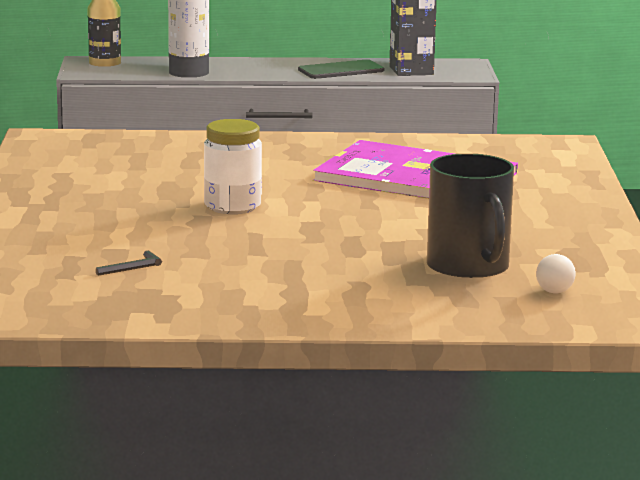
Comparing how far point column 301, row 424 and the ball at column 555, row 273 are from the camera, the nearer is the ball at column 555, row 273.
The hex key at column 130, row 264 is at a depth of 2.0 metres.
The direct distance between the hex key at column 130, row 264 and the mug at column 470, row 215 works out to 0.4 metres.
The estimated depth of the mug at column 470, row 215 from the camera is 2.0 metres.
From the viewpoint of this photo, the jar at column 232, row 166 is 2.2 metres away.
The picture puts point column 464, row 215 at a depth of 2.0 metres.
From the lens, point column 340, row 157 is about 2.4 metres away.
